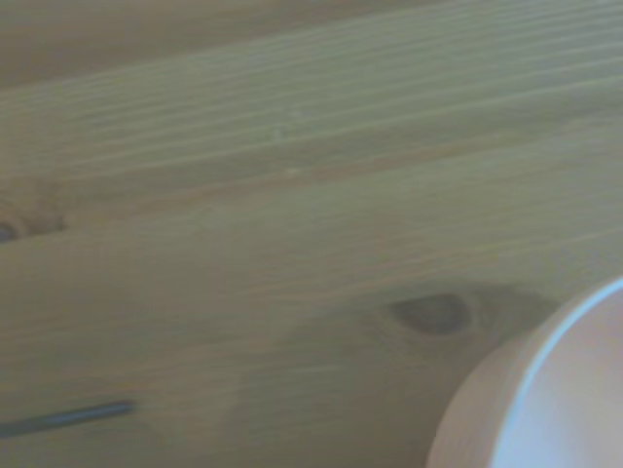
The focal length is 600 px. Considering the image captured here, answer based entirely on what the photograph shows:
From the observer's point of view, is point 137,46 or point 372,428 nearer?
point 372,428

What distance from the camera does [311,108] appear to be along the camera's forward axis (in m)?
0.221

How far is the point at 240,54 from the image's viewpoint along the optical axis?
0.746 ft

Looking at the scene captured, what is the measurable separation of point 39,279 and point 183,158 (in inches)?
2.63

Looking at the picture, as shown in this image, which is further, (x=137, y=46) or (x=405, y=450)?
(x=137, y=46)

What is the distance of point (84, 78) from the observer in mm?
230

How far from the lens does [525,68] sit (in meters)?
0.220

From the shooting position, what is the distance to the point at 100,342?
0.210 metres

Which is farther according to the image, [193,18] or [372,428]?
[193,18]

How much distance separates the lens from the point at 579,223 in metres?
0.208

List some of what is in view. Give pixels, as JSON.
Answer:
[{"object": "bowl", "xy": [545, 391]}]

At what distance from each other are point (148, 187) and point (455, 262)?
113mm

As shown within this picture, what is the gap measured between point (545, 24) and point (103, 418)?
0.211 metres

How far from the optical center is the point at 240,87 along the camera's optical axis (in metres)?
0.224

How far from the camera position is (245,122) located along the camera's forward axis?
0.727 ft

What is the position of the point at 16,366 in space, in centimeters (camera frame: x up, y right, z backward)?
(-4.5, -10.2, -21.0)

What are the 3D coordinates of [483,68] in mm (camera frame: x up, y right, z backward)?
(62, 64, -221)
